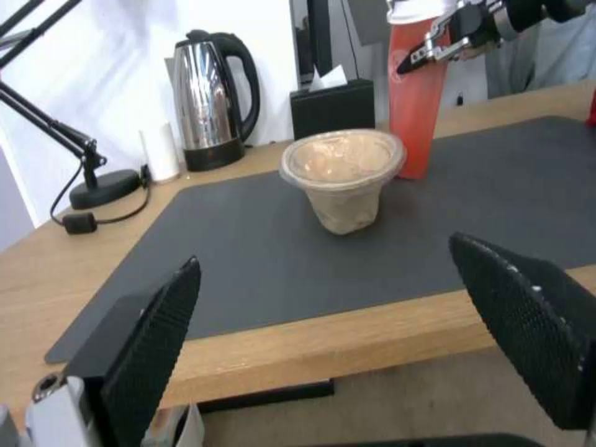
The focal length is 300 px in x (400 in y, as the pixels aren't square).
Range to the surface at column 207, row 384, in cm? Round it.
23 cm
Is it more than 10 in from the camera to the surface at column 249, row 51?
Yep
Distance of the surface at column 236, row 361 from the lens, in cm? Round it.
23 cm
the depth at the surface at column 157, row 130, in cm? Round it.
66 cm
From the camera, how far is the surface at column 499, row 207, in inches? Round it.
14 in
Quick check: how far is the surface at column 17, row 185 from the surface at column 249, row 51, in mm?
741 mm
